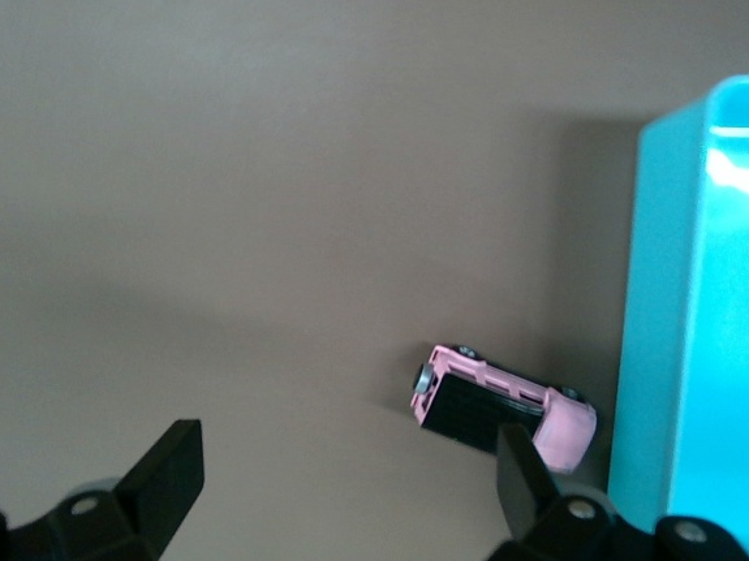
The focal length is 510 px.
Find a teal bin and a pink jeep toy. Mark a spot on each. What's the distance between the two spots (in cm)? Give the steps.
Teal bin: at (710, 326), depth ≈ 35.4 cm
Pink jeep toy: at (494, 408), depth ≈ 31.4 cm
Offset across the image ≈ 16.8 cm
Depth offset = 35.4 - 31.4 = 4.0 cm
Distance = sqrt(offset across the image^2 + depth offset^2) = sqrt(16.8^2 + 4.0^2) = 17.3 cm
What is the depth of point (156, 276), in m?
0.373
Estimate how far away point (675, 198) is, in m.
0.273
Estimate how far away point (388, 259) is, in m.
0.362
